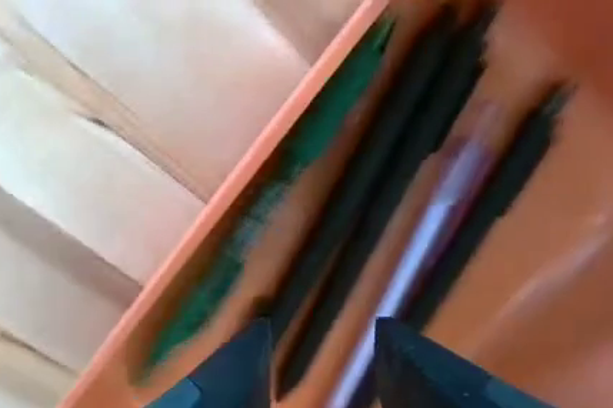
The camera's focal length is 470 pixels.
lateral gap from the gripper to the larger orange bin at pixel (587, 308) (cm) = right by 10
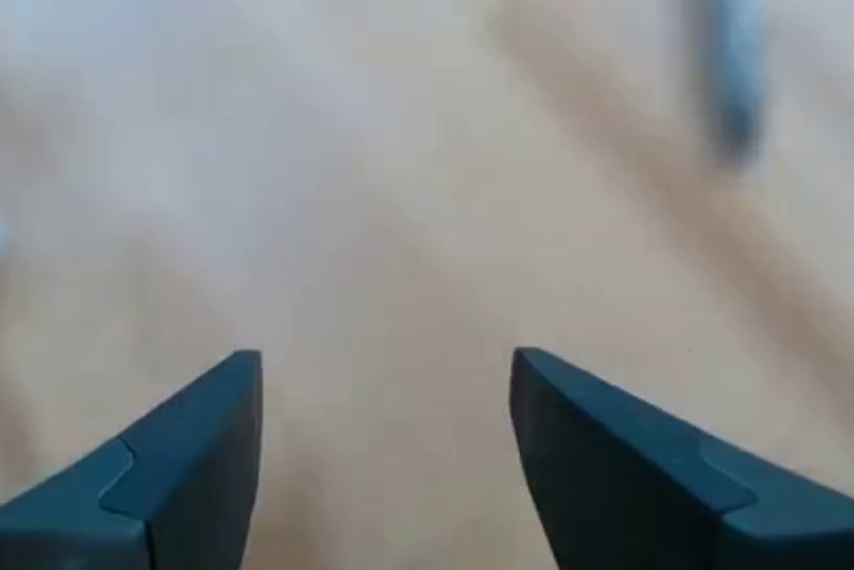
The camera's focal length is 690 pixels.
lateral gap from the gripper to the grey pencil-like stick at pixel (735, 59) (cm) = right by 8
